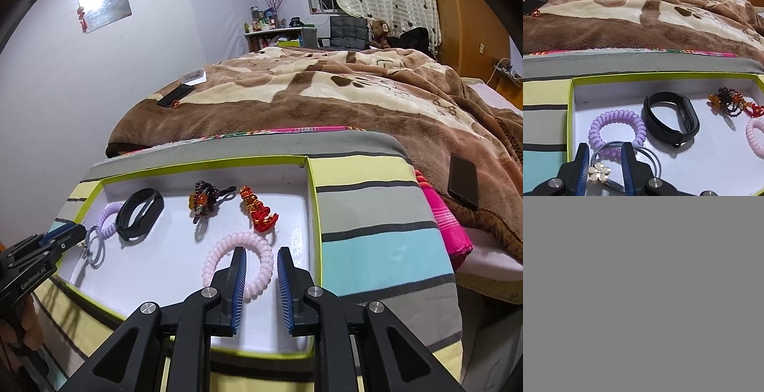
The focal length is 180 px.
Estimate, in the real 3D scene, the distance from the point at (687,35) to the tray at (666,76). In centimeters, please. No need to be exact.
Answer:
40 cm or so.
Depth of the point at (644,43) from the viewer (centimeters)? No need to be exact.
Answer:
Around 43 cm.
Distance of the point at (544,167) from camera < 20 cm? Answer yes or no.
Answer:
yes
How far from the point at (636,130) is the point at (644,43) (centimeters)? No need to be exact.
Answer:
roughly 31 cm
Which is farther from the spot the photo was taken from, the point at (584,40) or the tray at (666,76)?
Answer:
The farther one is the point at (584,40).
